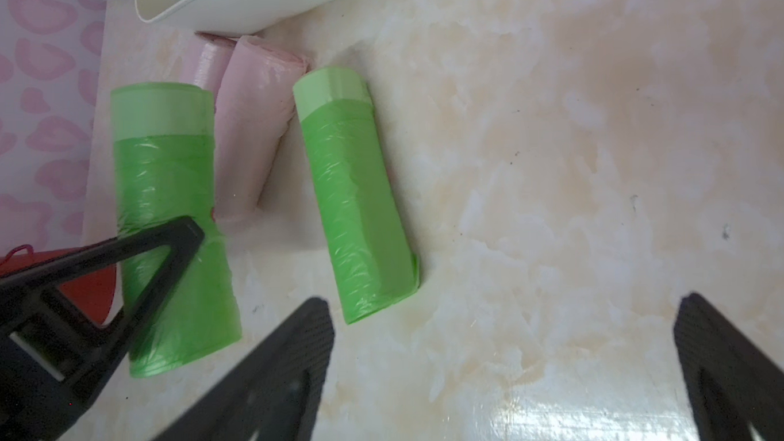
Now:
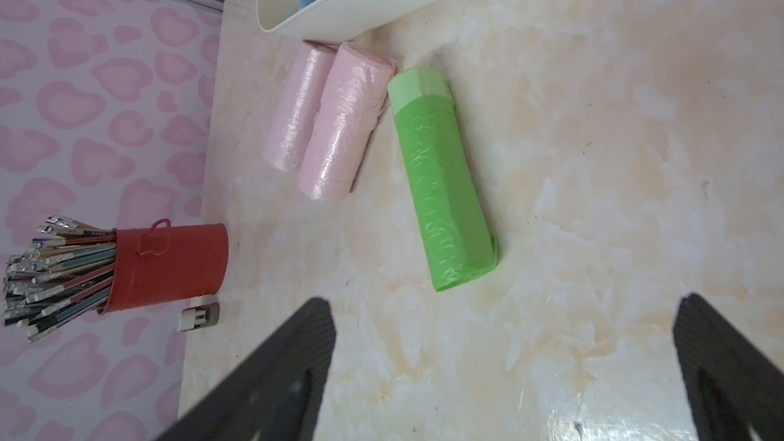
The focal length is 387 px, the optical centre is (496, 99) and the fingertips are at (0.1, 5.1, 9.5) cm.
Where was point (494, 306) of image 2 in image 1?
[416, 332]
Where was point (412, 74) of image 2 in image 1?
[322, 75]
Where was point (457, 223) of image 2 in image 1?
[371, 246]
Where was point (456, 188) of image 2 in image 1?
[371, 206]
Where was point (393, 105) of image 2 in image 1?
[300, 110]
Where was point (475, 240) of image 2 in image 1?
[392, 264]
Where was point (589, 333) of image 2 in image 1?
[516, 359]
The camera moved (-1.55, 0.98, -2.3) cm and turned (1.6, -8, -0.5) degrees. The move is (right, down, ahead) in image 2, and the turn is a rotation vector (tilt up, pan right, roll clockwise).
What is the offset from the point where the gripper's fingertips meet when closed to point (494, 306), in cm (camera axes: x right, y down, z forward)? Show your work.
Same point in image 1: (416, 332)
Lens distortion: small
With the camera's turn undone = (416, 332) rotated by (-1.6, 8, 0.5) degrees = (468, 342)
Disparity in y = 342 - 306 = 36 px
Pixels from centre = 342 - 99 = 243 px
Depth = (focal length * move down - pixels from centre * move ahead) / disparity = (387 * 0.98 - 243 * (-2.3)) / 36 = (379.26 - (-558.9)) / 36 = 938.16 / 36 = 26.1 cm
Right of the camera ≈ -0.2 cm
Down from the camera ≈ 13.0 cm
Offset = (right, down, depth) - fingertips = (-0.2, 13.0, 26.1) - (0.1, 5.1, 9.5) = (-0.3, 7.9, 16.6) cm
If I closed now, would that point be between the fingertips? no
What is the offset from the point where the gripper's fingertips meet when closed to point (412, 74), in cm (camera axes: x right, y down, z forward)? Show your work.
Same point in image 1: (322, 75)
Lens distortion: small
With the camera's turn undone = (322, 75) rotated by (-1.6, 8, 0.5) degrees = (384, 86)
Disparity in x = 384 - 412 = -28 px
Pixels from centre = 384 - 496 = -112 px
Depth = (focal length * move right - pixels from centre * move ahead) / disparity = (387 * (-1.55) - (-112) * (-2.3)) / (-28) = (-599.85 - 257.6) / (-28) = -857.45 / (-28) = 30.6 cm
Right of the camera ≈ -6.6 cm
Down from the camera ≈ -1.8 cm
Offset = (right, down, depth) - fingertips = (-6.6, -1.8, 30.6) - (0.1, 5.1, 9.5) = (-6.7, -6.9, 21.1) cm
If I closed now, would that point be between the fingertips? no
